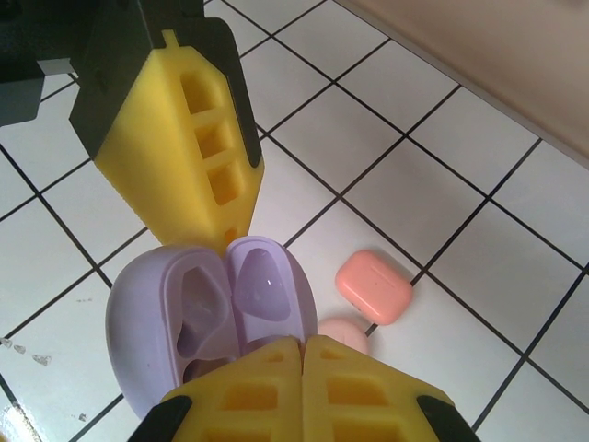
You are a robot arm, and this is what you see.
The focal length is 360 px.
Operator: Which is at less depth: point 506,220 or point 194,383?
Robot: Point 194,383
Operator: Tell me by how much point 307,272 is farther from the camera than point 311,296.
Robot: 0.215 m
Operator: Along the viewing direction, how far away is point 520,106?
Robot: 0.390 m
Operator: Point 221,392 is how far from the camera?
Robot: 0.067 m
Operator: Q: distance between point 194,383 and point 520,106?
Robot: 0.445 m
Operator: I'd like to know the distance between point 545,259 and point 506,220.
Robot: 0.045 m
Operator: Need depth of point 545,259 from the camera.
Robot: 0.318 m
